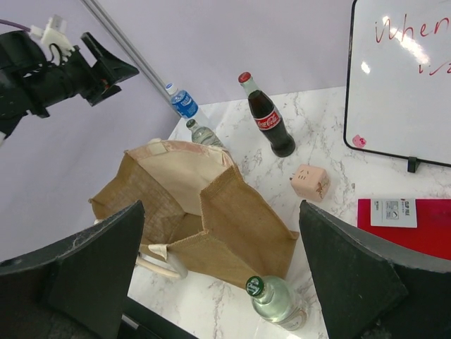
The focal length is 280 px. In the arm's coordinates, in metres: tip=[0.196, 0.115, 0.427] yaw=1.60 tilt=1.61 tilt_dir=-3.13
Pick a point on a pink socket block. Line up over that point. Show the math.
Pink socket block: pixel (311, 183)
Going straight down, the gripper lands: below the picture
Offset right in the picture ~ 0.005 m
Offset up in the picture ~ 0.272 m
Picture right, in the arm's axes = (cos(yaw), sin(yaw)) = (cos(1.60), sin(1.60)) = (-0.029, 1.000)
Picture up, in the arm's axes = (-sin(yaw), cos(yaw)) = (-1.000, -0.029)
Move = offset right * picture right + offset up * picture up = 0.005 * (-0.029, 1.000) + 0.272 * (-1.000, -0.029) = (-0.272, -0.003) m
Target = tip + move = (0.196, 0.115) + (-0.272, -0.003) = (-0.076, 0.112) m
Distance to move = sqrt((-0.272)**2 + (-0.003)**2) = 0.272 m
Already lined up (within 0.02 m)? 0.272 >= 0.02, so no
